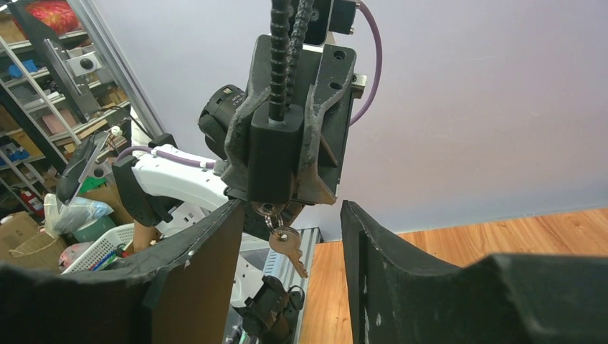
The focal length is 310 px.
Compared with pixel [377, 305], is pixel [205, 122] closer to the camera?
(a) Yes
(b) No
b
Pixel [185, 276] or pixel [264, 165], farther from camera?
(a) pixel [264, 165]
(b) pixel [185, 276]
a
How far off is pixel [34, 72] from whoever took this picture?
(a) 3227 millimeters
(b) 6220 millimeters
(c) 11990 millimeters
a
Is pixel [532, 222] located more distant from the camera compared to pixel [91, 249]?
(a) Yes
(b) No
b
